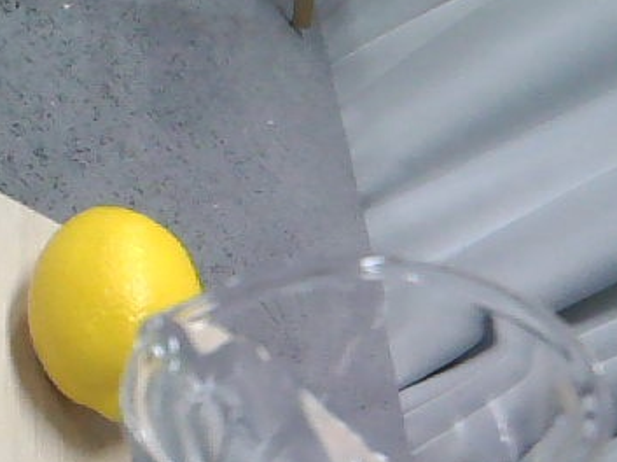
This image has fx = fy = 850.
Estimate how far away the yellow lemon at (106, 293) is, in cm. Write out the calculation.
Real size ≈ 7.4 cm
Edge pixels: (53, 382), (152, 219)
Apparent size = √((152 − 53)² + (382 − 219)²) = 191 px
Distance = focal length × real size ÷ apparent size = 850 × 7.4 ÷ 191 = 32.9 cm
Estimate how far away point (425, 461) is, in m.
0.113
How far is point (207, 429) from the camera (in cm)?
9.1
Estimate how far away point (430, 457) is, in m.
0.114
